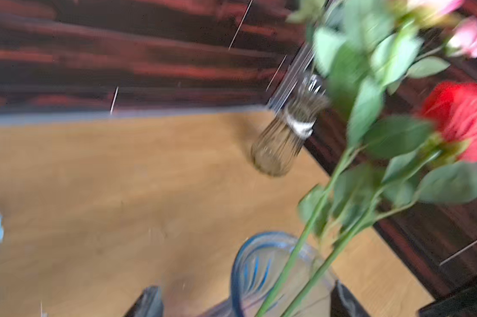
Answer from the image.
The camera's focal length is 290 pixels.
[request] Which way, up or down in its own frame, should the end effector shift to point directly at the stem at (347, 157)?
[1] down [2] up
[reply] 1
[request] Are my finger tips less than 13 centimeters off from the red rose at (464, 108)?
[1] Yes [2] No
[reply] 2
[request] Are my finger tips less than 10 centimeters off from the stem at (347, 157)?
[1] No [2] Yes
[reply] 1
